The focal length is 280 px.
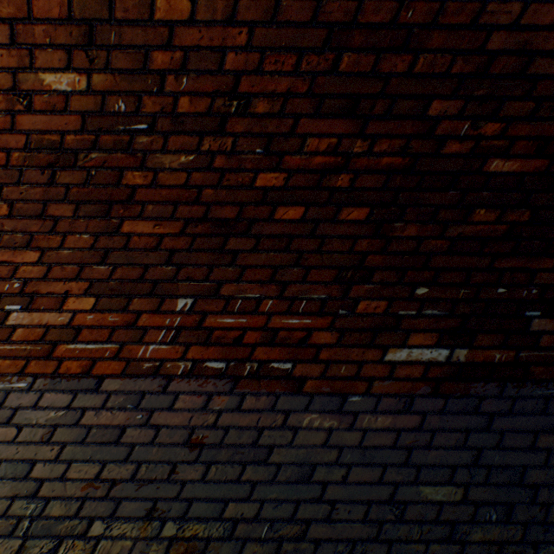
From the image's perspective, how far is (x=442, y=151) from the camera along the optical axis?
1.42 m

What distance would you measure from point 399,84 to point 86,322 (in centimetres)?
198

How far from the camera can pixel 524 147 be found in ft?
4.64

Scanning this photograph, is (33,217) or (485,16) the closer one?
(485,16)

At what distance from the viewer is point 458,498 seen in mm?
1364

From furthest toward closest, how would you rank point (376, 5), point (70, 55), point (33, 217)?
point (33, 217), point (70, 55), point (376, 5)

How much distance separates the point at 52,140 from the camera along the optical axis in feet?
4.62

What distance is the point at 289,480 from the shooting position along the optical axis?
1.37 meters

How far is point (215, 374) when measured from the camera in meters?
1.45

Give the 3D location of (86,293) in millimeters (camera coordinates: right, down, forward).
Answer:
(-1031, 91, 1496)

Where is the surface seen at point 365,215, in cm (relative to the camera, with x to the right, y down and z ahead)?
(48, -33, 149)

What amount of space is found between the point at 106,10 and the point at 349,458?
7.66 feet

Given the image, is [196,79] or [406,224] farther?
[406,224]

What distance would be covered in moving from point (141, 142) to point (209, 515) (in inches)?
74.0

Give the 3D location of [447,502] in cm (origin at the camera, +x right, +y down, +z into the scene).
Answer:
(84, 111, 136)

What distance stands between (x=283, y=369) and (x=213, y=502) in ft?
2.35

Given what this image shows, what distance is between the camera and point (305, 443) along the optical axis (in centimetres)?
140

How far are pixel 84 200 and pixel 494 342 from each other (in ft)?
7.60

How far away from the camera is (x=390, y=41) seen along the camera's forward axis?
1.24 meters

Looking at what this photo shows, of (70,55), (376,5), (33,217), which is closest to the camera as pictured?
(376,5)

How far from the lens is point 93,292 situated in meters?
1.50

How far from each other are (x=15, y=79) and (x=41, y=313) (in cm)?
115
